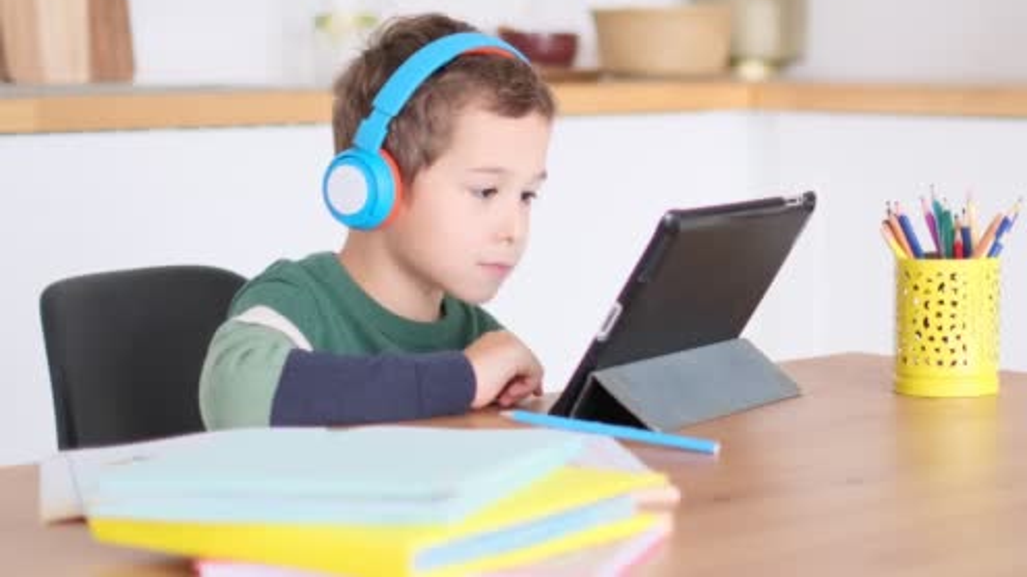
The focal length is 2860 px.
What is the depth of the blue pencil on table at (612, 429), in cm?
203.6
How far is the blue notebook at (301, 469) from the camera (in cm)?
166.0
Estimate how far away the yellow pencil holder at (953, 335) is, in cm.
223.9
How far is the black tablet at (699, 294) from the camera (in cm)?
214.0
